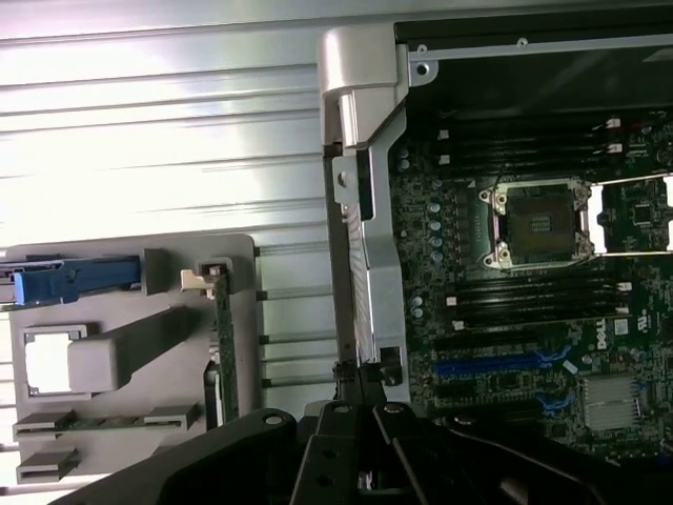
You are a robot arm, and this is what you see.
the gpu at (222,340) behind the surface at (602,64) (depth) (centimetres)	6
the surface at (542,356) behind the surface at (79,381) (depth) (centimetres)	12
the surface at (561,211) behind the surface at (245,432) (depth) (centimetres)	26
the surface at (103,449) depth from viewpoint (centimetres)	37
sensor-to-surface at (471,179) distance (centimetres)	35
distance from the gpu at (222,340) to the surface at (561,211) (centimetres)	30
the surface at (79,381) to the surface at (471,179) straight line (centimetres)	32
